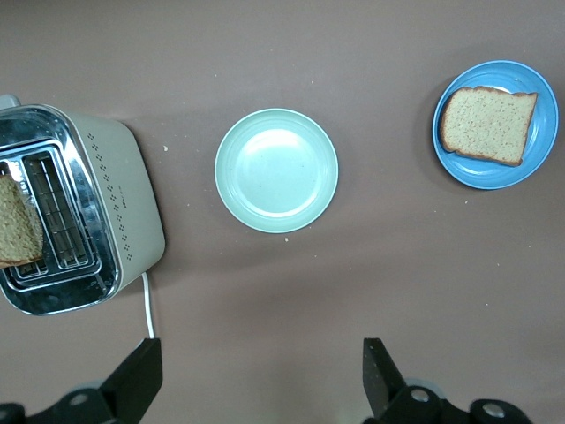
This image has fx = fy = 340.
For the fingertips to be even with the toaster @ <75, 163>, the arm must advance 23.8 centimetres.
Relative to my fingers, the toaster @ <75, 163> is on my left.
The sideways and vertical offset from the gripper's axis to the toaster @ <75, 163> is 23.3 centimetres to the left and 10.2 centimetres up.
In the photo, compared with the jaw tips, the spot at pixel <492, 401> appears lower.
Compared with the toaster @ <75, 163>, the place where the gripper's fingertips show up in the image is lower.
